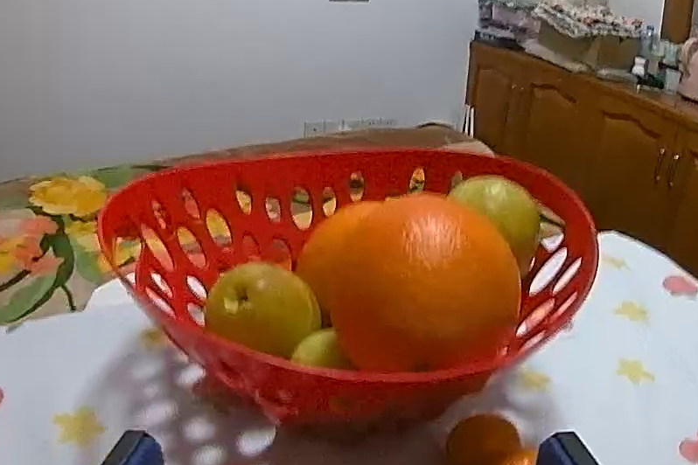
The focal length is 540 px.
- Across the image, toward the large orange at 427,285, which way does the cluttered wooden sideboard at 660,170 need to go? Left or right?
(1) left (2) right
- (1) left
- The red basket at 204,218 is the target. Which way does the large orange at 427,285 have to move in the image to reach it, right or left?
(1) left (2) right
- (1) left
- Which way does the cluttered wooden sideboard at 660,170 have to go in the picture to reach the large orange at 427,285? Up or down?
(1) up (2) down
- (2) down
- For the cluttered wooden sideboard at 660,170 to reach the red basket at 204,218, which depth direction relative to the camera is needed: farther or closer?
(1) farther (2) closer
- (2) closer
